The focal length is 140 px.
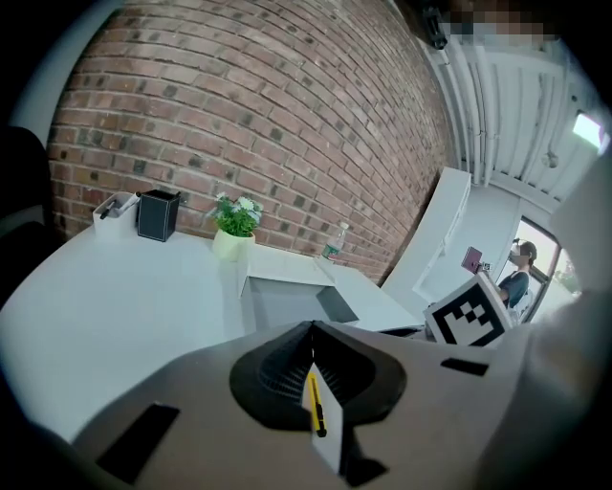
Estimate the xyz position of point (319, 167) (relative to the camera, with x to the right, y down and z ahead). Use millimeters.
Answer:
(45, -316, 519)

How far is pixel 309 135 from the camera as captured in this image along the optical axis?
17.27 inches

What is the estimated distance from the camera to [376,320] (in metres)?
0.433

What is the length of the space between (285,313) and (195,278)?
0.696 feet

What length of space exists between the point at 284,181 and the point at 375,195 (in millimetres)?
532

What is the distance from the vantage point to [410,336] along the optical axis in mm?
138

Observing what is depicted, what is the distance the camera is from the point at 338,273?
69.7 centimetres

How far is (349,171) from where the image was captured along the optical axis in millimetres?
590

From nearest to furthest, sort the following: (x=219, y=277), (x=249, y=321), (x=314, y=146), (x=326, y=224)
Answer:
(x=249, y=321), (x=219, y=277), (x=314, y=146), (x=326, y=224)

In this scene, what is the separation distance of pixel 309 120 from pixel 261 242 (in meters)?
0.491

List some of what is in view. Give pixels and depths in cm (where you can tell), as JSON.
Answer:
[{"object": "yellow cutter", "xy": [314, 403]}, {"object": "grey open box", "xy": [278, 300], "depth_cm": 32.0}]

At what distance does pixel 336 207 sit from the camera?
0.649 m

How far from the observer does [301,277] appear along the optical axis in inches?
13.49

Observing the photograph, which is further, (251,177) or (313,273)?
(251,177)

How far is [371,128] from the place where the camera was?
1.734 feet

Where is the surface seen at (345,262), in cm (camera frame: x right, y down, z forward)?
(23.5, 9.5, 88.8)

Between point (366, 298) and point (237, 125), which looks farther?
point (366, 298)

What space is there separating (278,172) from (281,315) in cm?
44.2
